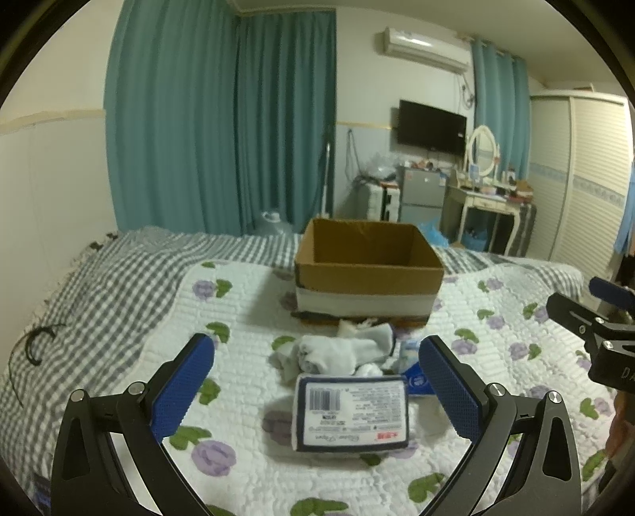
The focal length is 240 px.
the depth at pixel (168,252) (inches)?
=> 16.6 in.
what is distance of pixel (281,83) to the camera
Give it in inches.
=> 67.6 in.
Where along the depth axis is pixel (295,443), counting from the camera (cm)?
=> 18.7 cm.
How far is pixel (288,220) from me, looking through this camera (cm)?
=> 231.8 cm.
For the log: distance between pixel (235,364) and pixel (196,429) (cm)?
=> 10.8 cm.
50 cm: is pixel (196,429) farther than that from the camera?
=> No.
